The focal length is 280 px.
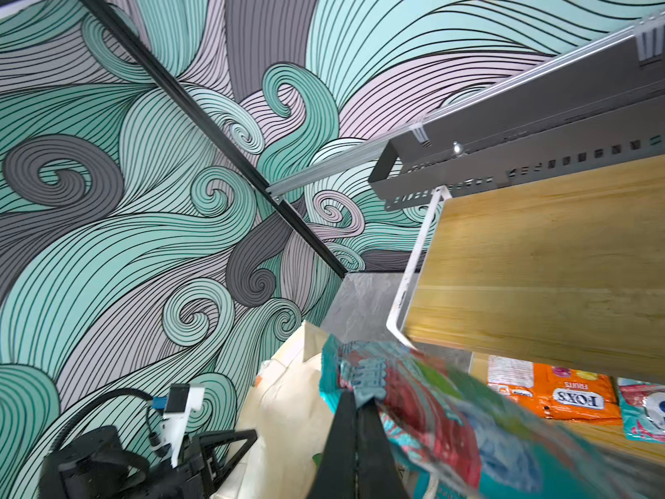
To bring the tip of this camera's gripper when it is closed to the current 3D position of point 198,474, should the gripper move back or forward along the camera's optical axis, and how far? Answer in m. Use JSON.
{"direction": "back", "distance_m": 0.029}

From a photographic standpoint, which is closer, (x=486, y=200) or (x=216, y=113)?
(x=486, y=200)

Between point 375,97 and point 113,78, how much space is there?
607mm

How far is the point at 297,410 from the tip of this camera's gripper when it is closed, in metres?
0.487

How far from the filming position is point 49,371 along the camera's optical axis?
1.916 ft

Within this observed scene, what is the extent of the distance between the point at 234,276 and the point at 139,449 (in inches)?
16.19

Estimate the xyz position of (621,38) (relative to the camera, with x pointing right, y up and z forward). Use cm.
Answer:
(31.6, 21.7, 27.7)

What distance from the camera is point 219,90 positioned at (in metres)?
0.686

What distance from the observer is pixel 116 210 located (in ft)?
2.177

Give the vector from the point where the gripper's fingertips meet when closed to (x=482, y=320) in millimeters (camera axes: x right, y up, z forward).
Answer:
(132, -12, 154)

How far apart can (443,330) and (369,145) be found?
39.3 centimetres

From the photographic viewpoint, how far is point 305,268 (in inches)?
38.91

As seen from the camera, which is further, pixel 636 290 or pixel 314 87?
pixel 314 87

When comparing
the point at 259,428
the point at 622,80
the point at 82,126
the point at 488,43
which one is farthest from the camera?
the point at 82,126

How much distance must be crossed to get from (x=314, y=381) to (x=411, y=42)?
551mm

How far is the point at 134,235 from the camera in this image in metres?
0.682

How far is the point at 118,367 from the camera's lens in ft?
2.142

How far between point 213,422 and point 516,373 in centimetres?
74.8

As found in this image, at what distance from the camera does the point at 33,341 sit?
573mm

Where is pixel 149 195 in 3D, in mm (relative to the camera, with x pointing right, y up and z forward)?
(-434, 121, 706)

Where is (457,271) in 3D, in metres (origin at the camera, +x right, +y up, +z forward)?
(0.138, -0.022, 0.299)

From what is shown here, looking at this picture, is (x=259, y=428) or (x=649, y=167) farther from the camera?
(x=259, y=428)

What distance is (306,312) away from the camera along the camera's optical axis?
0.981 metres

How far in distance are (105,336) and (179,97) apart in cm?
55.4

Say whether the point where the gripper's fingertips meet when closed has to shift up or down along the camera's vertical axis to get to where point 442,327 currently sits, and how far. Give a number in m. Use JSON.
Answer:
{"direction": "down", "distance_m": 0.023}

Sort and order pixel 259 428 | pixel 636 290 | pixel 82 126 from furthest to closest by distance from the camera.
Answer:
pixel 82 126
pixel 259 428
pixel 636 290

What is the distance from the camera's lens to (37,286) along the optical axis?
58.0 cm
